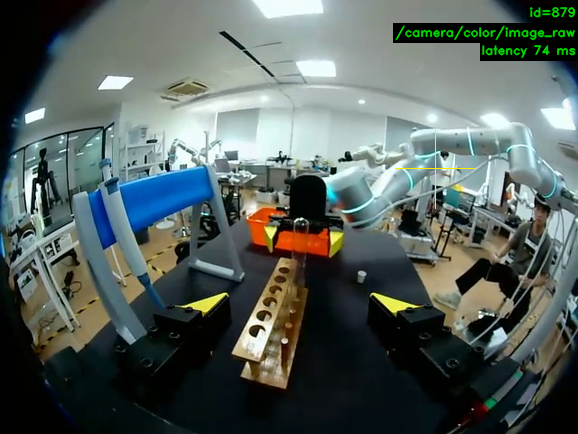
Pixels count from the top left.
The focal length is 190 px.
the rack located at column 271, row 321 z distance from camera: 0.24 m
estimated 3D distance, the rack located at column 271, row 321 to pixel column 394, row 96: 4.19 m
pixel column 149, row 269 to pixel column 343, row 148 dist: 5.06 m
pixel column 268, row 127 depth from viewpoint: 5.12 m
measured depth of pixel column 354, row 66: 2.12 m
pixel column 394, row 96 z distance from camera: 2.80 m
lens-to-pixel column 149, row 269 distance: 1.50 m
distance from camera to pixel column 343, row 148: 4.85 m
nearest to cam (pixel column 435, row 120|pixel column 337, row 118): Pixel column 435, row 120
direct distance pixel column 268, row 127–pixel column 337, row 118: 2.02 m
